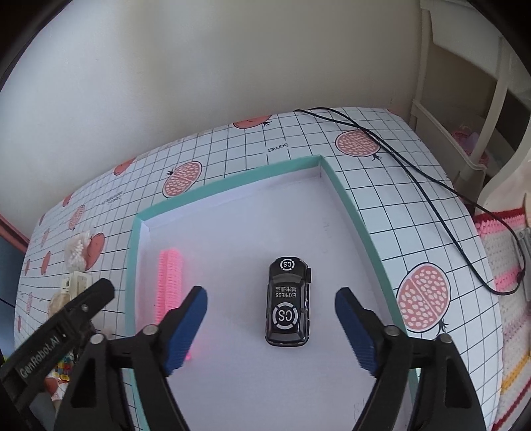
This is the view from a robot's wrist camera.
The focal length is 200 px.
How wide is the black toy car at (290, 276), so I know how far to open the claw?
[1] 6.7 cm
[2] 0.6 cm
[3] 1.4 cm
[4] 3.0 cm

4

